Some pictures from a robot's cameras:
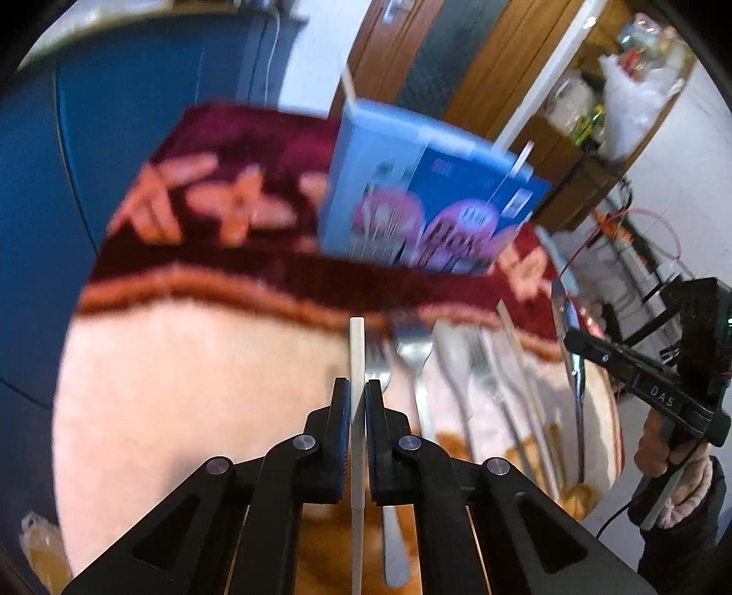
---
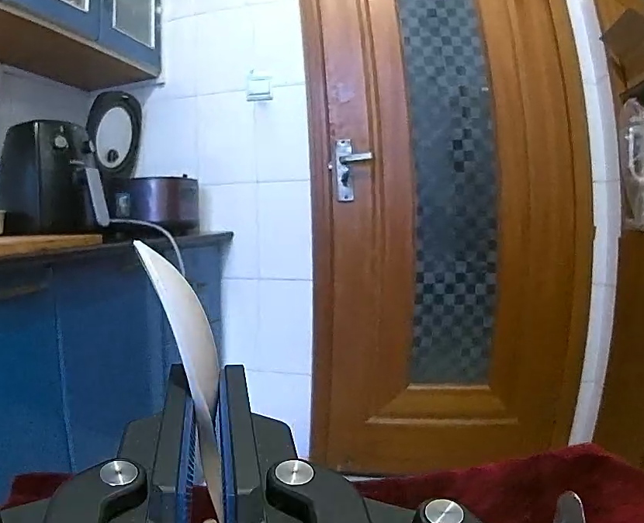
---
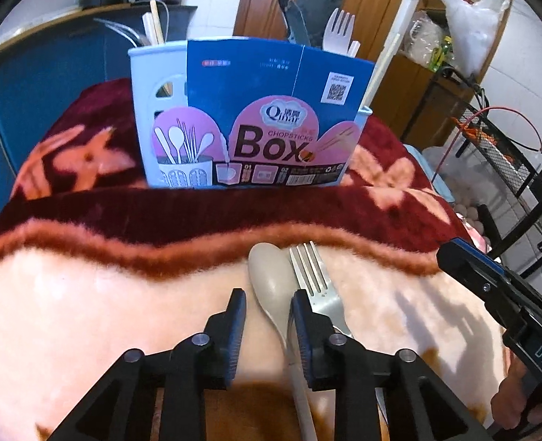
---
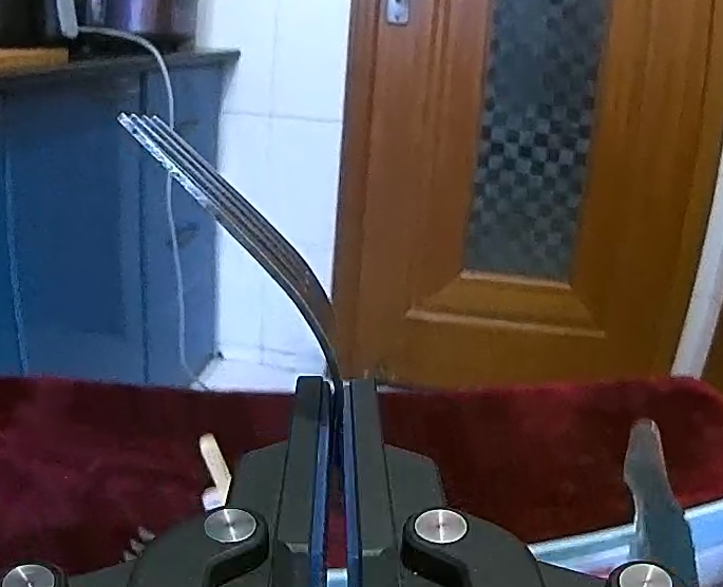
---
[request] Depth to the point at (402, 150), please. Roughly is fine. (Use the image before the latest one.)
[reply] 13 inches.
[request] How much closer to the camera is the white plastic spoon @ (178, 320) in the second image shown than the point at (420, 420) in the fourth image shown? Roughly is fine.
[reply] 13 inches.
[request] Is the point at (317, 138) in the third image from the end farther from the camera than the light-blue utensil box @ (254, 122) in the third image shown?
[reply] Yes.
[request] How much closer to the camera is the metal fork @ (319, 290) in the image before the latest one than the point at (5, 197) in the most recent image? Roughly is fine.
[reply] 24 inches.
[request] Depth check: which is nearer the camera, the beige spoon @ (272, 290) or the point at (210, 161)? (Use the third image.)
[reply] The beige spoon @ (272, 290).
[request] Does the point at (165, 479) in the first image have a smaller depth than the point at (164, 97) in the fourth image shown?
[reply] Yes.
